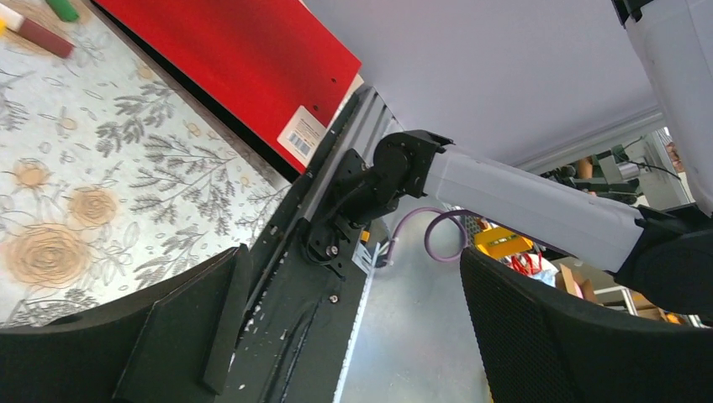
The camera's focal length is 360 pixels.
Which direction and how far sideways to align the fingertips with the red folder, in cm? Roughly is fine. Left: 12 cm
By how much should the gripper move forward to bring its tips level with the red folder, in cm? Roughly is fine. ~32 cm
